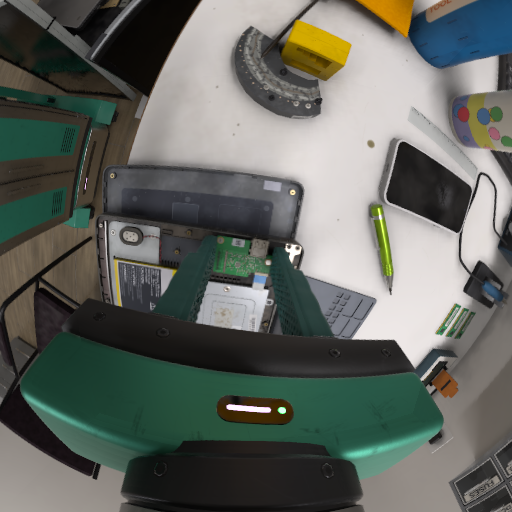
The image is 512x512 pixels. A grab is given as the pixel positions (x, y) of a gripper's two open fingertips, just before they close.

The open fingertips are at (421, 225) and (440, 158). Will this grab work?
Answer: Yes

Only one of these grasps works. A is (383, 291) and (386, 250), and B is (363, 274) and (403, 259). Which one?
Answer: B

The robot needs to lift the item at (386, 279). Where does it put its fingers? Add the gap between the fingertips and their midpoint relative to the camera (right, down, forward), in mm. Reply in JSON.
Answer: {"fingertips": [[369, 260], [395, 247]], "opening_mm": 38, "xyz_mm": [147, -3, 242]}

